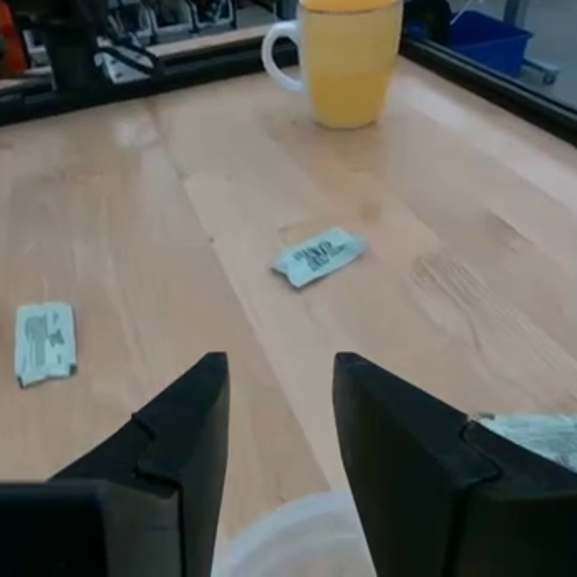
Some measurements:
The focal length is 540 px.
Which way, and how far, should the hand shift sideways to be centered on the orange-yellow mug? [m] Leave out the unit. Use signs: + is right.
+0.080
How far must the arm move sideways so the gripper is aligned with the pale green packet at (310, 261)? [m] Leave out the unit. Count right as positive.
+0.041
Vertically, in the tool's frame, how far is it from the tool tip's line to the orange-yellow mug? [m] Leave out the unit. Positive means down.
-0.091
